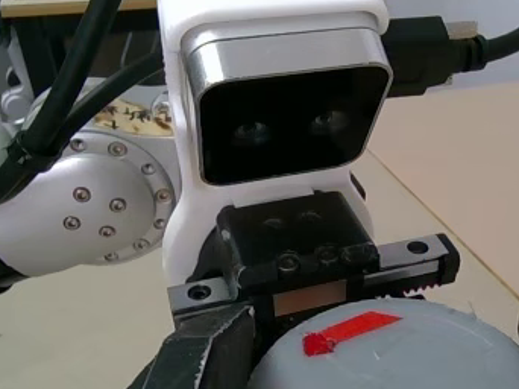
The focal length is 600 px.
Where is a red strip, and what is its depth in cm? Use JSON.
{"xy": [317, 344], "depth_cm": 9.8}
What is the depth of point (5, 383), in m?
0.354
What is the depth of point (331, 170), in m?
0.153
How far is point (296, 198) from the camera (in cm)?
15.2
